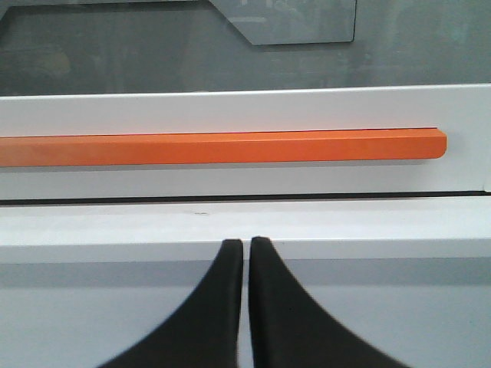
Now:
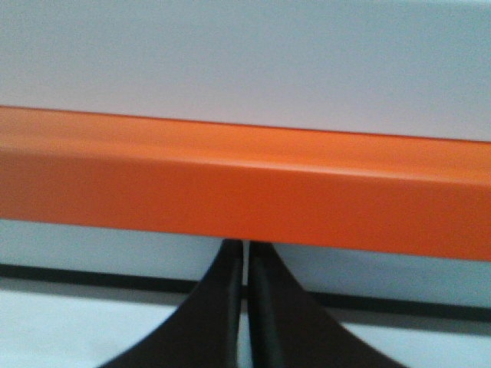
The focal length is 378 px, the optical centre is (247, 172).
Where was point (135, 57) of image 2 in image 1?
[179, 111]
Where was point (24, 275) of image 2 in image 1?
[130, 202]
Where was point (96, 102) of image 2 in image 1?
[167, 126]
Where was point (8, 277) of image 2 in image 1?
[124, 203]
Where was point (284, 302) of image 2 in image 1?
on the gripper
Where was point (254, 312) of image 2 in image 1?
on the gripper
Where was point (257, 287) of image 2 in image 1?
on the gripper
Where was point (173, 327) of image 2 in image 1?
on the gripper
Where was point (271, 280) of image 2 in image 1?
on the gripper
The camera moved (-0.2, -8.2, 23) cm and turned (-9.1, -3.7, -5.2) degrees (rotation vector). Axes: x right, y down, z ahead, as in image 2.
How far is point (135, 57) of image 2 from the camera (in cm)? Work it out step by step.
Match in image 1: (179, 111)
Lens distortion: small
With the camera's turn undone = (179, 111) rotated by (9.1, 3.7, 5.2) degrees = (210, 43)
Parallax in x = 210 - 135 = 75 px
Pixels from centre = 210 - 247 = -37 px
Depth = (focal length * move right - pixels from centre * move ahead) / parallax = (378 * (-0.2) - (-37) * 23) / 75 = (-75.6 - (-851)) / 75 = 775.4 / 75 = 10.3 cm
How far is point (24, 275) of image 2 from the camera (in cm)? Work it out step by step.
Match in image 1: (130, 202)
Lens distortion: small
With the camera's turn undone = (130, 202) rotated by (9.1, 3.7, 5.2) degrees = (157, 132)
Parallax in y = 132 - 275 = -143 px
Pixels from centre = 132 - 172 = -40 px
Depth = (focal length * move down - pixels from centre * move ahead) / parallax = (378 * (-8.2) - (-40) * 23) / (-143) = (-3099.6 - (-920)) / (-143) = -2179.6 / (-143) = 15.2 cm
